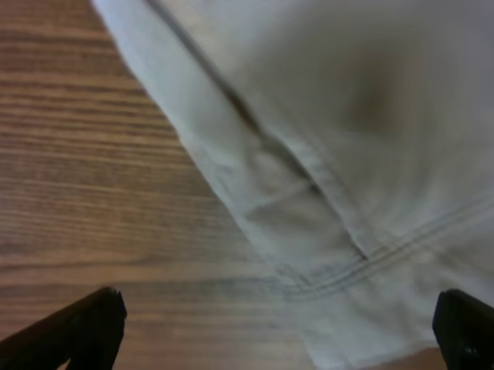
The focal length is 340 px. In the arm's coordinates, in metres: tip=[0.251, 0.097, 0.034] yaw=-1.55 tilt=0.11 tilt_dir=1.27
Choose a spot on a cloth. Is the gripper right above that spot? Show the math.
Cloth: pixel (392, 124)
Where the gripper would land: (291, 227)
Error right in the picture ~ 0.035 m
Error up in the picture ~ 0.043 m
Picture right, in the arm's axes = (cos(yaw), sin(yaw)) = (cos(-1.55), sin(-1.55)) = (0.021, -1.000)
Picture up, in the arm's axes = (-sin(yaw), cos(yaw)) = (1.000, 0.021)
Move = error right * picture right + error up * picture up = 0.035 * (0.021, -1.000) + 0.043 * (1.000, 0.021) = (0.044, -0.034) m
Target = tip + move = (0.251, 0.097) + (0.044, -0.034) = (0.295, 0.063) m
Length of the move = sqrt(0.044**2 + (-0.034)**2) = 0.056 m
Lined up (within 0.02 m)? 0.056 >= 0.02, so no
